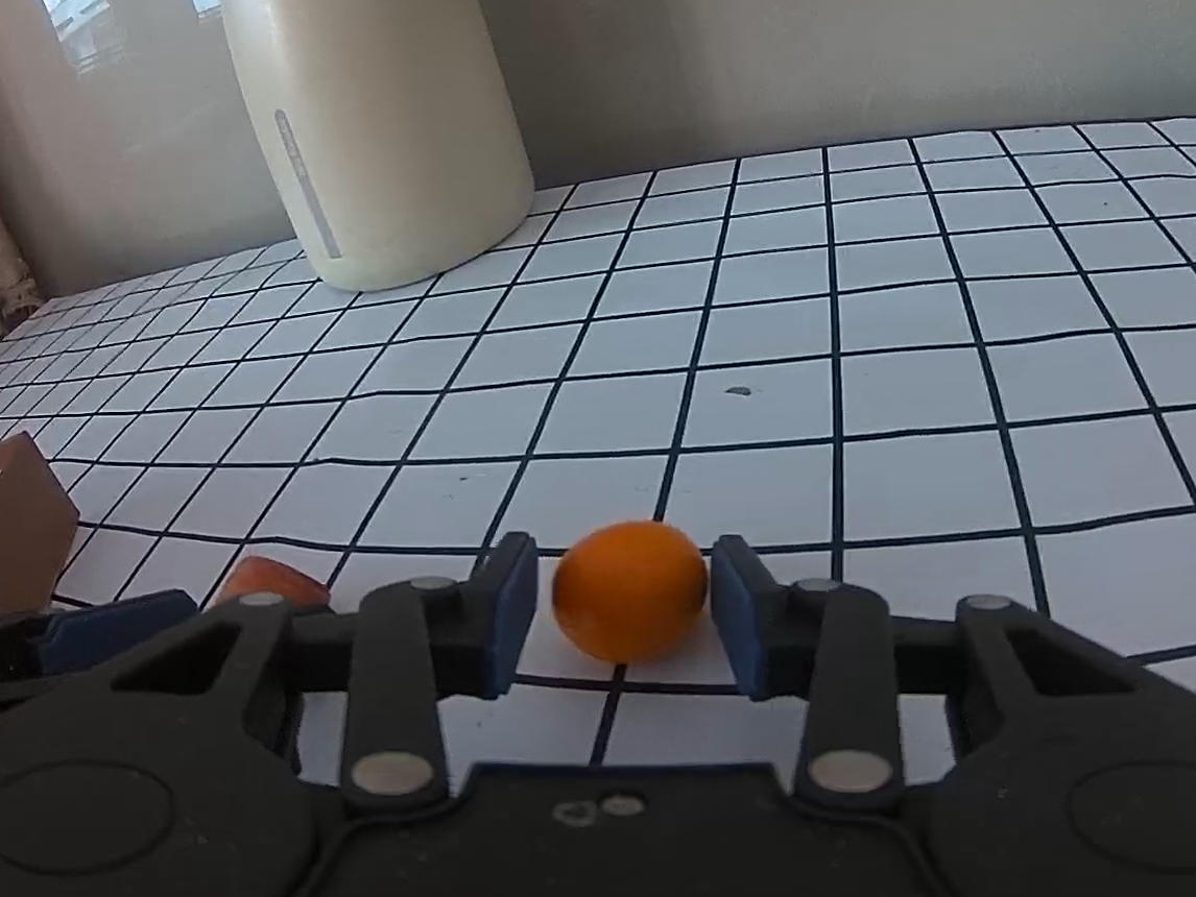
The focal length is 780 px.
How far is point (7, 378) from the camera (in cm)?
46.5
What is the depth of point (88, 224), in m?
0.603
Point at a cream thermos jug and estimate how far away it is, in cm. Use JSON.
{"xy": [356, 28], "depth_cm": 31.9}
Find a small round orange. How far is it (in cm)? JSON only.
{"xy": [628, 594], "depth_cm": 13.7}
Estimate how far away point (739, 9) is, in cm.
40.2
